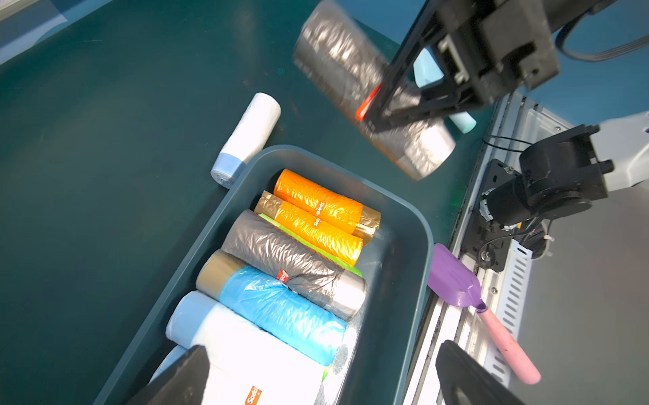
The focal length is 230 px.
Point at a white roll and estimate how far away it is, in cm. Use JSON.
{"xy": [255, 125], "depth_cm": 33.6}
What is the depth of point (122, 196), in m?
0.31
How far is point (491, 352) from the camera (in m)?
0.32
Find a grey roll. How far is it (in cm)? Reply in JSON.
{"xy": [255, 242], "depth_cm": 22.5}
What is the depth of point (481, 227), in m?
0.39
